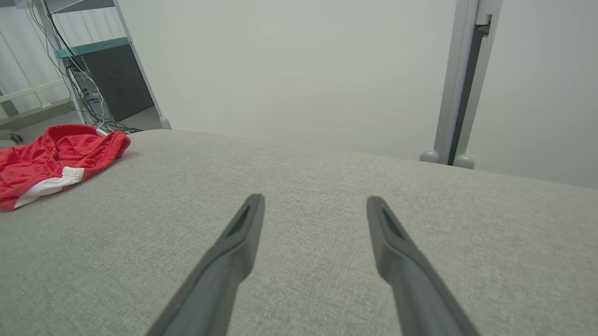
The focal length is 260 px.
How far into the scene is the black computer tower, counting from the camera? The black computer tower sits about 1722mm away.
